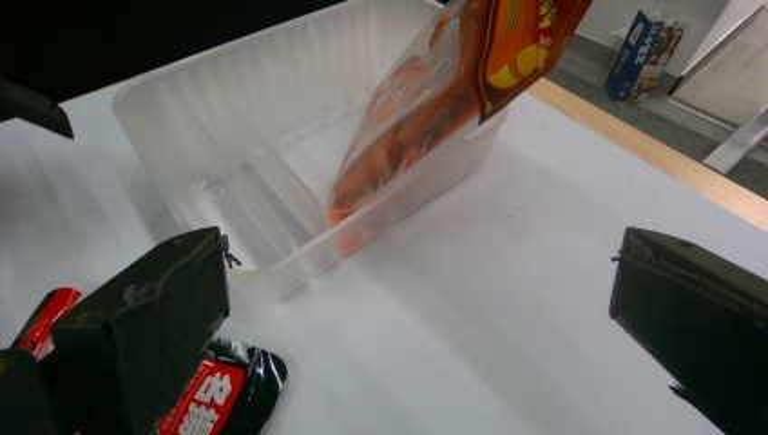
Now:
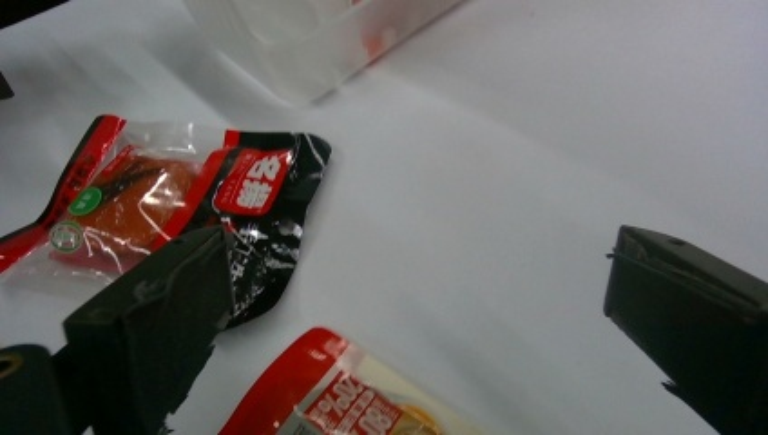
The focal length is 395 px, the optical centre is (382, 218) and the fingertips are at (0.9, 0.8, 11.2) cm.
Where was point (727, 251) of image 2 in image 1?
out of view
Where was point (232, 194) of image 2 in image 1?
[175, 420]
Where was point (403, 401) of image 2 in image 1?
out of view
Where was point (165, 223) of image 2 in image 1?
out of view
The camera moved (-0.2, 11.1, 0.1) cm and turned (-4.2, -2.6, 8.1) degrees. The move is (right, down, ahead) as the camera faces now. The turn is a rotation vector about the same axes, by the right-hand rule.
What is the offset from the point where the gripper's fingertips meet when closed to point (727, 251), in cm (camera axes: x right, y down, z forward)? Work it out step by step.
Same point in image 1: out of view, so can't triangulate
Depth: about 17.1 cm
Right of the camera: about 15.1 cm
Down from the camera: about 1.4 cm
Offset = (right, down, depth) - fingertips = (15.1, 1.4, 17.1) - (0.9, 0.8, 11.2) = (14.2, 0.6, 5.9) cm
Would closing now pinch that exact spot? no
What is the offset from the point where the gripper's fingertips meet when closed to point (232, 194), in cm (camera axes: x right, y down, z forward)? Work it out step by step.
Same point in image 1: (175, 420)
Lens distortion: small
Without the rotation = (175, 420) rotated by (4.2, 2.6, -8.1) degrees = (231, 405)
Parallax in y = 405 - 194 = 211 px
Pixels from centre = 405 - 218 = 187 px
Depth = (focal length * move down - pixels from centre * move ahead) / parallax = (395 * 11.1 - 187 * 0.1) / 211 = (4384.5 - 18.7) / 211 = 4365.8 / 211 = 20.7 cm
Right of the camera = (x - centre x) * depth / focal length = (232 - 382) * 20.7 / 395 = -7.9 cm
Down from the camera = (y - centre y) * depth / focal length = (194 - 218) * 20.7 / 395 = -1.3 cm
Offset = (right, down, depth) - fingertips = (-7.9, -1.3, 20.7) - (0.9, 0.8, 11.2) = (-8.8, -2.1, 9.5) cm
Would closing now pinch that exact spot? no
